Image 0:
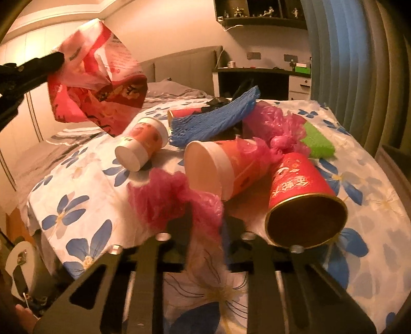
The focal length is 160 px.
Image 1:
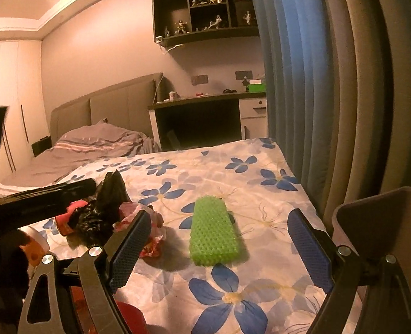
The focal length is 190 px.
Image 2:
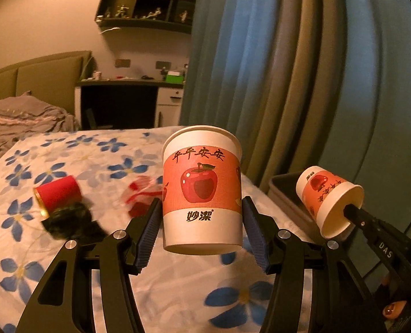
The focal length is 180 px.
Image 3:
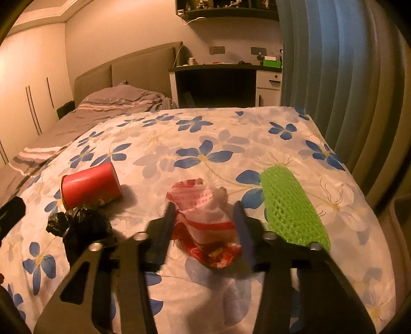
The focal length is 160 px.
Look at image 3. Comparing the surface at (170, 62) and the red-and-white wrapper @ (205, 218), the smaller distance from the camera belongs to the red-and-white wrapper @ (205, 218).
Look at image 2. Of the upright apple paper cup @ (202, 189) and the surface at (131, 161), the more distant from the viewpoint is the surface at (131, 161).
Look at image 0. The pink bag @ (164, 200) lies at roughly 128 mm from the camera.
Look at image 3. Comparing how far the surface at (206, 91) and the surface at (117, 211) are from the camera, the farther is the surface at (206, 91).
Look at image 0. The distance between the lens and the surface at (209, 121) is 237 mm.
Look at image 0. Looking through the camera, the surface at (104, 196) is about 201 mm away.
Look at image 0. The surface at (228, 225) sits 88 mm from the camera.
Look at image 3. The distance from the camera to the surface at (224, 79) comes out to 1270 mm.
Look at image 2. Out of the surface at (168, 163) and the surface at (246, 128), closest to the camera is the surface at (168, 163).
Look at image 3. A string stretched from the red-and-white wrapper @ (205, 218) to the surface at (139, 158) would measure 240 mm.
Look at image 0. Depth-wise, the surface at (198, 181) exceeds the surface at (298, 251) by 103 mm.
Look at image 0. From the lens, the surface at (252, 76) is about 1384 mm away.
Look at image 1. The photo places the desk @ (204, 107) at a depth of 1586 mm.
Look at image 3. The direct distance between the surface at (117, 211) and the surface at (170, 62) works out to 1653 mm.
